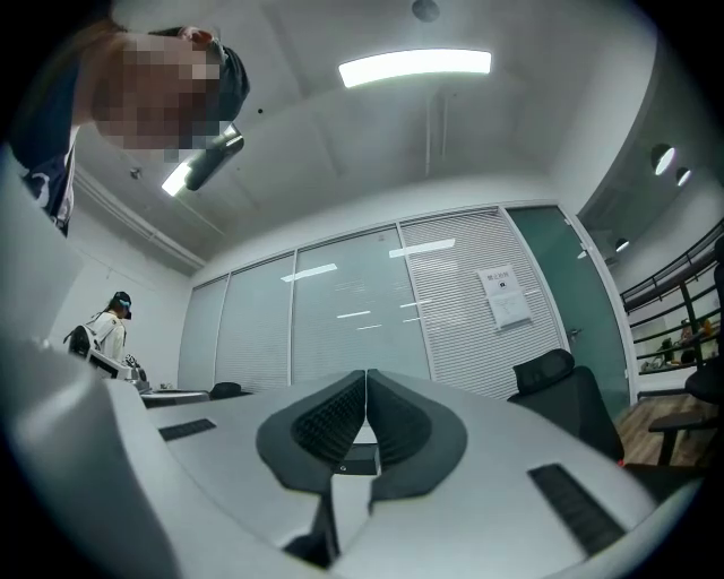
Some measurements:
- Distance between point (210, 221) and point (502, 291) please
Report lengths in meters. Reply in plain English.
- They're about 4.18 m apart.
- What is the distance between the camera and point (496, 162)? Report lengths in meters. Reply in plain English.
- Looks like 1.64 m.
- Please report the distance between the lens and point (502, 291). Report lengths in meters. Reply in plain English.
- I'd estimate 1.09 m.
- Distance between point (405, 155) and point (295, 247) please
Report lengths in meters. Reply in plain English.
- Around 1.88 m.
- Give me the depth of point (364, 288). Report lengths in meters. Reply in plain English.
- 1.38 m from the camera.
- Estimate the distance from the camera to point (242, 198). Report lengths in meters. Reply in plain English.
- Approximately 2.16 m.
